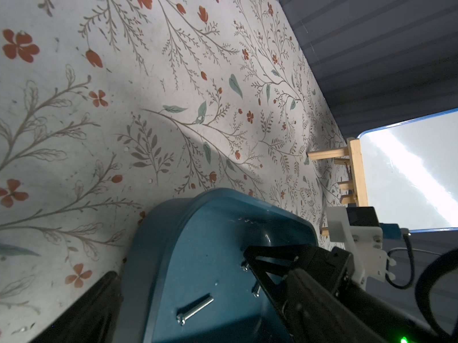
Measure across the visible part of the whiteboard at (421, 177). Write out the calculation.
True span ≈ 20.0 cm
Endpoints: (417, 118), (426, 229)
Span in the image = √((426 - 417)² + (229 - 118)²) = 111 px
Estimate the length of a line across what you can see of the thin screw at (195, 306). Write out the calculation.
True span ≈ 4.0 cm
Endpoints: (178, 321), (210, 295)
Span in the image = √((210 - 178)² + (321 - 295)²) = 41 px
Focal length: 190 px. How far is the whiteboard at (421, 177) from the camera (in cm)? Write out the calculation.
Distance = focal length × true span / span in the image = 190 × 20.0 / 111 = 34.2 cm
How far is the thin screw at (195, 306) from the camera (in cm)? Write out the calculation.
Distance = focal length × true span / span in the image = 190 × 4.0 / 41 = 18.5 cm
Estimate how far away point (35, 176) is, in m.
0.11
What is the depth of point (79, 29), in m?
0.13
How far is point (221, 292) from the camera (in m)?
0.21
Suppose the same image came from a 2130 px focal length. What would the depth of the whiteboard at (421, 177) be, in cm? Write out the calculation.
Distance = focal length × true span / span in the image = 2130 × 20.0 / 111 = 383.8 cm
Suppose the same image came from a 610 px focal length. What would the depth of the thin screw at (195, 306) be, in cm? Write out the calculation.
Distance = focal length × true span / span in the image = 610 × 4.0 / 41 = 59.5 cm
